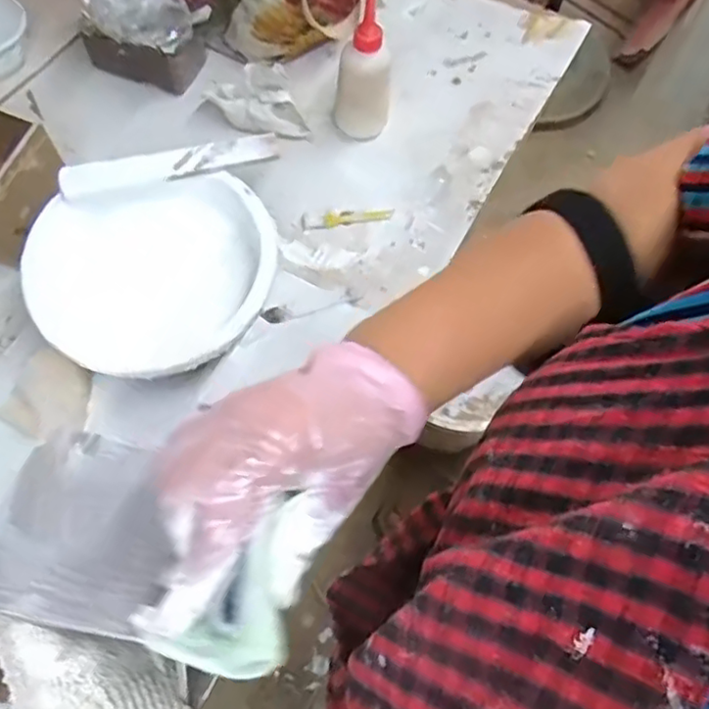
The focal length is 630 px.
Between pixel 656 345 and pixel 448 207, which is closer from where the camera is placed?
pixel 656 345

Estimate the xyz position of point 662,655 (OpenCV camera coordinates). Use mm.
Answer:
(82, 80, 161)

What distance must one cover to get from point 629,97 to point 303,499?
173.5cm

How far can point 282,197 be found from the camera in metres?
0.695

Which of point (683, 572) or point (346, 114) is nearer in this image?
point (683, 572)

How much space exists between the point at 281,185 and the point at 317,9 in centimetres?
22.0

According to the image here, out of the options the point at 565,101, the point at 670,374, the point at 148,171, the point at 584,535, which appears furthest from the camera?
the point at 565,101

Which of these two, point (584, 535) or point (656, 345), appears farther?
point (656, 345)

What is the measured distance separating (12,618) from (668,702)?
250 mm

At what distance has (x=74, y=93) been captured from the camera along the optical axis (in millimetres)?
759

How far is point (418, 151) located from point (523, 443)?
0.565 m

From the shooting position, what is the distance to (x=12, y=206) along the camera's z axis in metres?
0.612

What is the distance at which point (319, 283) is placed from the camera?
65.9cm

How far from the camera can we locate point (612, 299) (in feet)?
1.046

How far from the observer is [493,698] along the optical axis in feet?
0.616

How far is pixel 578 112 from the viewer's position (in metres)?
1.626

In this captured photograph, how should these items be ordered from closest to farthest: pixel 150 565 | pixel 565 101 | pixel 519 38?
pixel 150 565, pixel 519 38, pixel 565 101

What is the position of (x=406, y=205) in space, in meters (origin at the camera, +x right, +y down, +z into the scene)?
(0.057, -0.163, 0.702)

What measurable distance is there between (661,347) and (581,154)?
4.993ft

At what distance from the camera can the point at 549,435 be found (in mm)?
233

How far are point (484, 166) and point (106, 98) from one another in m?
0.451

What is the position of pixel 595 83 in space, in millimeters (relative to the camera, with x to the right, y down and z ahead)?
(587, -655, 1580)

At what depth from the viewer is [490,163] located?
729 millimetres
